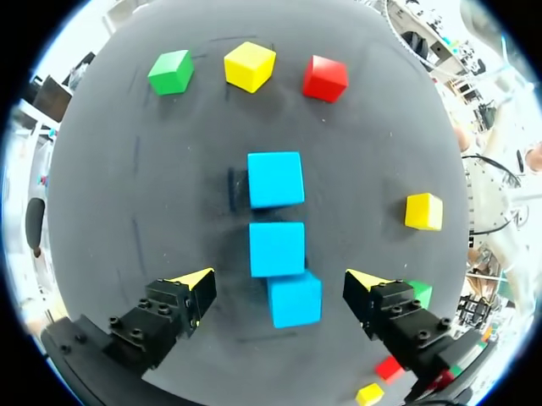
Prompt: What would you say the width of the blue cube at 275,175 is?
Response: 3.0 cm

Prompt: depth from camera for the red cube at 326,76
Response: 10.9 cm

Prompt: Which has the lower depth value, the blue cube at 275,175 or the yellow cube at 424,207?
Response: the blue cube

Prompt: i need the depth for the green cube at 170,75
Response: 9.3 cm

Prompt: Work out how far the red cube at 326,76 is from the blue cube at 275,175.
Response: 9.4 cm

